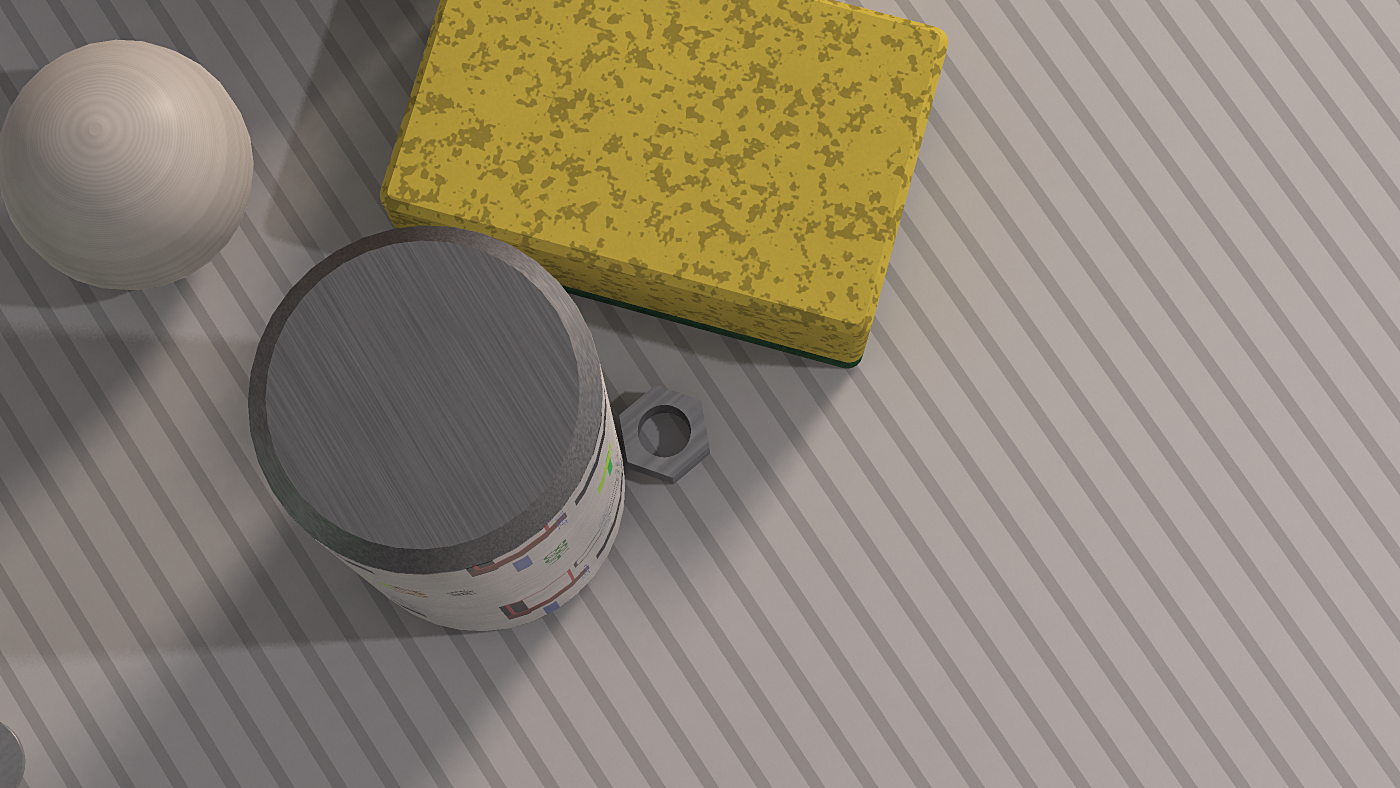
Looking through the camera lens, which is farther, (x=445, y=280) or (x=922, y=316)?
(x=922, y=316)

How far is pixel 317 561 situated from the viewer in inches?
22.22

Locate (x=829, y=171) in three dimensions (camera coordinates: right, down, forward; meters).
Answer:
(0.029, -0.049, 0.540)

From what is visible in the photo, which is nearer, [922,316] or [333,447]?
[333,447]

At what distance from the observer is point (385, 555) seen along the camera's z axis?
17.46 inches

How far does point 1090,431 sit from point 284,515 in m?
0.190

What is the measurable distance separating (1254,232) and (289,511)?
25.3cm

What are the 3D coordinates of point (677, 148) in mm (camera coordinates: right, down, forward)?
(-5, -55, 541)

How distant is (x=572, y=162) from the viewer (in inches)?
21.29

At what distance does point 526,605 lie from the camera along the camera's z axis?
1.726 ft

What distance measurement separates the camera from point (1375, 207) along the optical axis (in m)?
0.579

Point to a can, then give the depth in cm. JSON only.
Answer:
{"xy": [441, 425], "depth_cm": 44.6}

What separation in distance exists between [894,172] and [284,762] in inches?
7.60

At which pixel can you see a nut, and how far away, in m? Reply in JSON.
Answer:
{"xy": [659, 405], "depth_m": 0.561}

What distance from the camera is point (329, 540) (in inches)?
17.53

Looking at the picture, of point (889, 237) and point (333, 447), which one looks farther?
point (889, 237)

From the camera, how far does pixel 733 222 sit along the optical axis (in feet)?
1.765

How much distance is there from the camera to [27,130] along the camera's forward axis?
53.1 cm

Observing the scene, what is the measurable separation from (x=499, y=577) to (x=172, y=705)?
0.126 metres
